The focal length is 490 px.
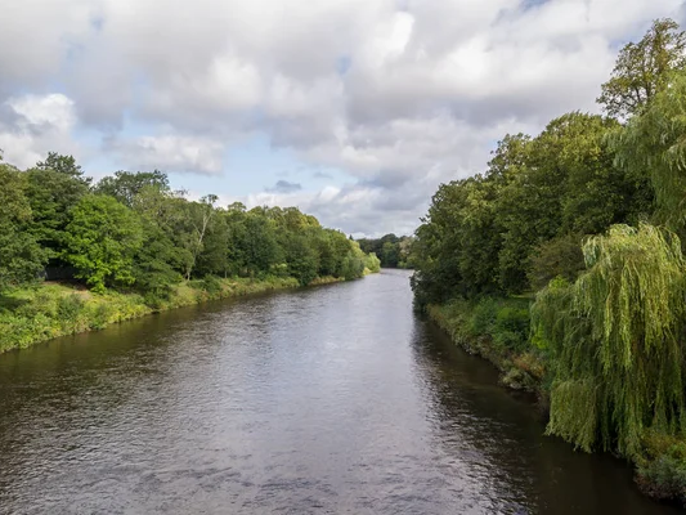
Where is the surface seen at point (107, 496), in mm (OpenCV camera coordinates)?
(-6172, 6269, 13204)

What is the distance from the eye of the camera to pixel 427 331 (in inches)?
1525

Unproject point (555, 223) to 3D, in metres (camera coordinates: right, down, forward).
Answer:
(11.28, -1.81, 25.91)

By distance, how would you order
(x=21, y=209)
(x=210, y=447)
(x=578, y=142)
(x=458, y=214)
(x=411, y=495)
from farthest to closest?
(x=458, y=214)
(x=21, y=209)
(x=578, y=142)
(x=210, y=447)
(x=411, y=495)

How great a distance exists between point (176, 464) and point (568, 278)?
16231mm

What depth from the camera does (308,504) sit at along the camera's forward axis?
12762 millimetres

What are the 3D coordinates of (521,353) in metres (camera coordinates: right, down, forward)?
(8.96, 4.80, 24.47)

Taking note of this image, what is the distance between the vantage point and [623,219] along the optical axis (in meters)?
20.8

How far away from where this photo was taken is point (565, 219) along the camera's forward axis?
75.9 feet

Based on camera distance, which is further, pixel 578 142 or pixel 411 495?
pixel 578 142

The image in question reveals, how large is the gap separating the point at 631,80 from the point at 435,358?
56.4ft

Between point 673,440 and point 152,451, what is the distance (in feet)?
48.8

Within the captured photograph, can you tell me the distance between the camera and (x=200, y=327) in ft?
128

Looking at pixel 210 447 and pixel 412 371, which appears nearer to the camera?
pixel 210 447

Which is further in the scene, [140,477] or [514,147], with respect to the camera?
[514,147]

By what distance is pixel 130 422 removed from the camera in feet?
60.1

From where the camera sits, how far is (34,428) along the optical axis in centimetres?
1763

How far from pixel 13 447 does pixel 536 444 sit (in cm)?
1671

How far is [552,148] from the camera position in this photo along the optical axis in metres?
29.0

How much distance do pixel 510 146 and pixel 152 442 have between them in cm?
3032

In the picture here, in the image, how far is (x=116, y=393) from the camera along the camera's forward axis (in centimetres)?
2168

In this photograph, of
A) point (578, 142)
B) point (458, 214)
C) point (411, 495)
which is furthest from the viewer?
point (458, 214)

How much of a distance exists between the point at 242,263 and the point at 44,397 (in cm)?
5393
